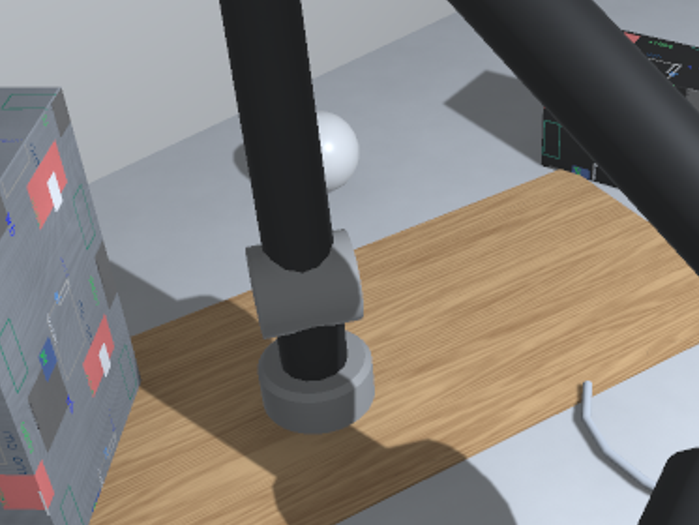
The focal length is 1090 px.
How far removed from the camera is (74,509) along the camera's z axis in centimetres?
61.9

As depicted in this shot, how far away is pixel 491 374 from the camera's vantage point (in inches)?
28.24

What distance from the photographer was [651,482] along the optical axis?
2.043ft

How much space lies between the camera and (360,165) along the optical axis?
94.5 centimetres

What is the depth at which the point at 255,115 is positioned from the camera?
23.24 inches

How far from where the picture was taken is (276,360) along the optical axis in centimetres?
69.2

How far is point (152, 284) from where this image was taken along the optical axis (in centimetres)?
83.1

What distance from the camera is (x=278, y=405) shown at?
2.221 ft

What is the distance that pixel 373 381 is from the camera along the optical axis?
70.4 cm
